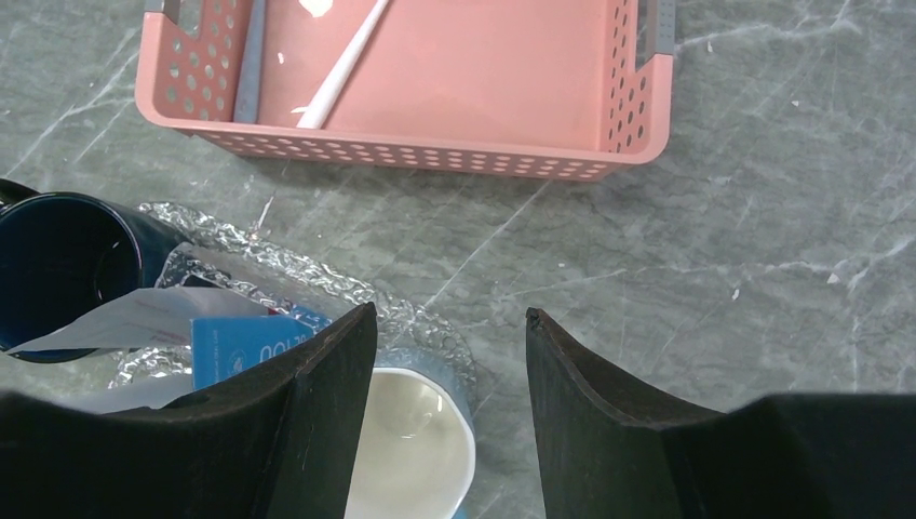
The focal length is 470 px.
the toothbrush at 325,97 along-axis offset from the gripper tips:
8.6 inches.
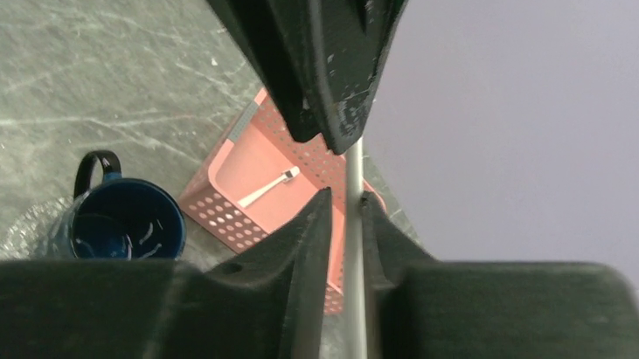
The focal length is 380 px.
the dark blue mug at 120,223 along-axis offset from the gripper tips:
3.6 inches.
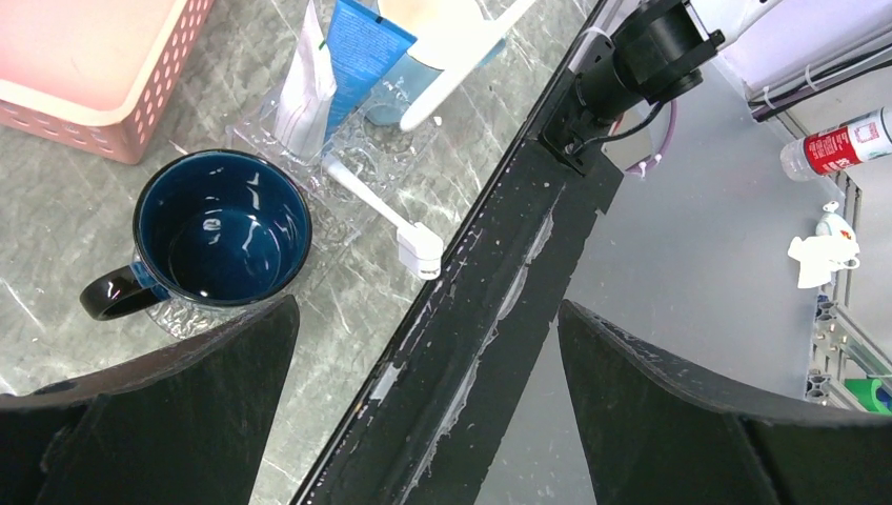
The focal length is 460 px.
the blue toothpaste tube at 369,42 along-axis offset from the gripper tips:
6.8 inches.
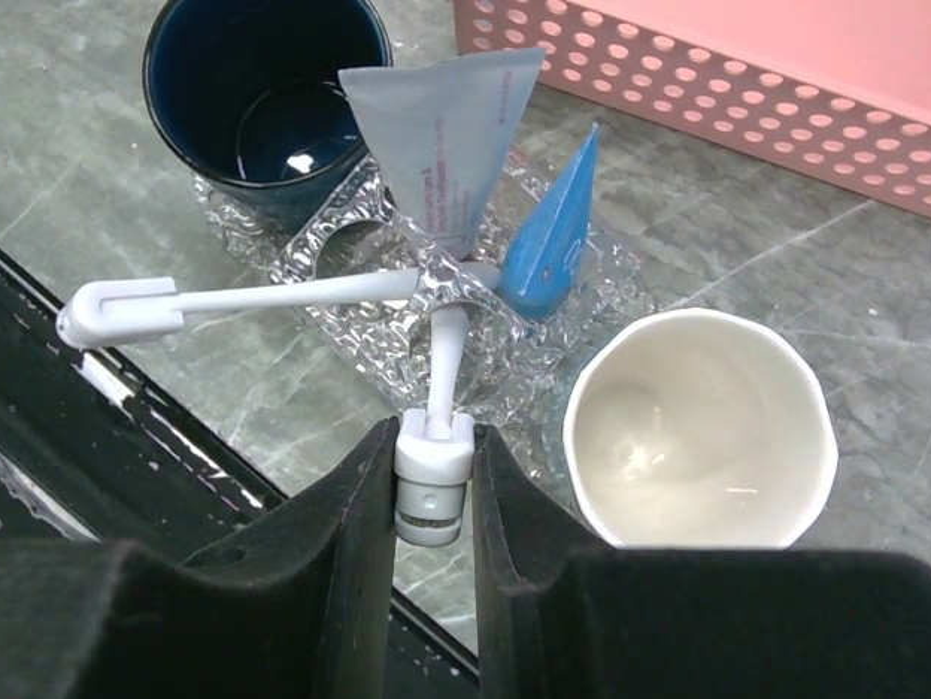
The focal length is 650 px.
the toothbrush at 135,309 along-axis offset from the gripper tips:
1.6 inches.
